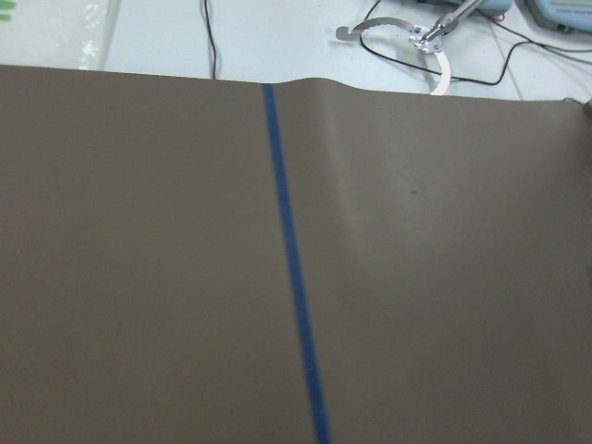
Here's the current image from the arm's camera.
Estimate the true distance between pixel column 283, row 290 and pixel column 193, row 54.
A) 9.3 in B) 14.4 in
B

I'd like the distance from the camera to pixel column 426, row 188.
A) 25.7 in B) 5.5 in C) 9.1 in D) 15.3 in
D

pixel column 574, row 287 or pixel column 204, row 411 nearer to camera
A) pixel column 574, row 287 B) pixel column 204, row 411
B

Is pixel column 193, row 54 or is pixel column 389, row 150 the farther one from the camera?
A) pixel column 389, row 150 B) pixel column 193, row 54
B

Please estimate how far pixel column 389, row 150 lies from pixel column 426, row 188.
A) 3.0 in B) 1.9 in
B

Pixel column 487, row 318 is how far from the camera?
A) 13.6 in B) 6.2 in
A

